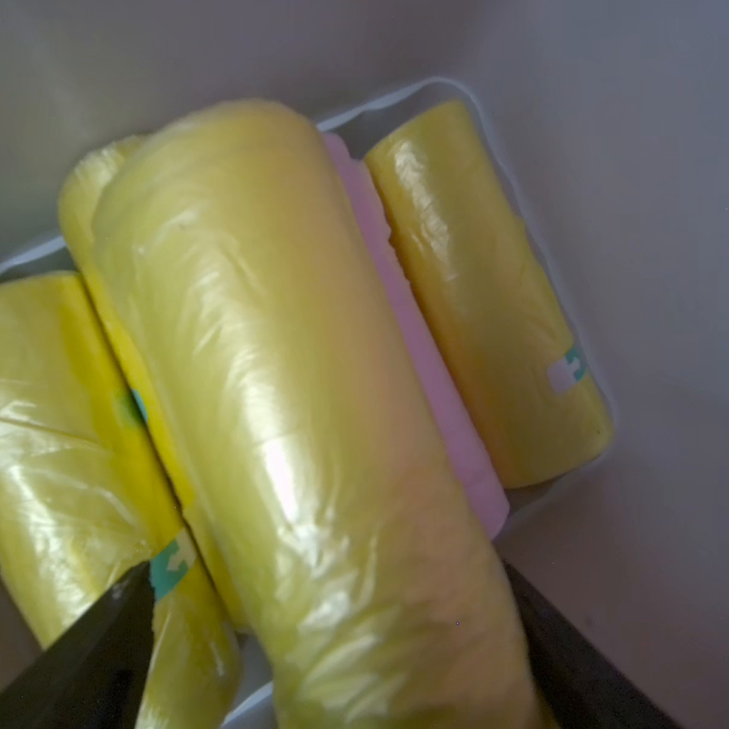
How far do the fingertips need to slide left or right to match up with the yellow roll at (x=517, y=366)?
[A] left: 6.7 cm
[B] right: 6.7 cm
B
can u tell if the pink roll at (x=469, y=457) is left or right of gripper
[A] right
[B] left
A
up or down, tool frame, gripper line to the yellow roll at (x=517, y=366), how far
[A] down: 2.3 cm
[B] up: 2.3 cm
B
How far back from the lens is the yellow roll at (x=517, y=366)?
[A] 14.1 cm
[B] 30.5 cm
A
